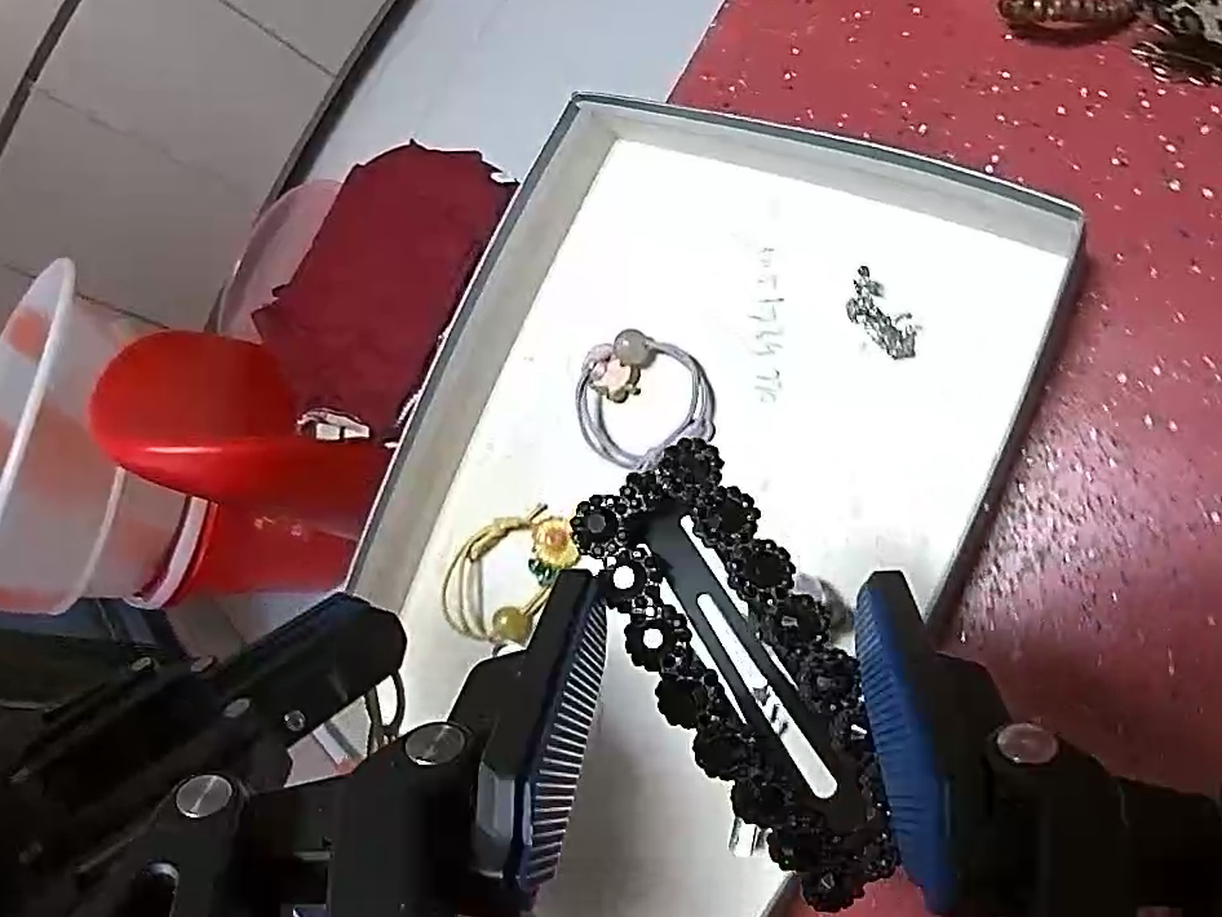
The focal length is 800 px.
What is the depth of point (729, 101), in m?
0.322
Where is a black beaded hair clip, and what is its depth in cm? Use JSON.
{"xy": [801, 689], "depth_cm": 11.7}
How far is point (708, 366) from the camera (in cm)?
28.8
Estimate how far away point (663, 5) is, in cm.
112.7
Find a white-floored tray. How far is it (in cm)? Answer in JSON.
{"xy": [722, 234], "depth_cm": 29.9}
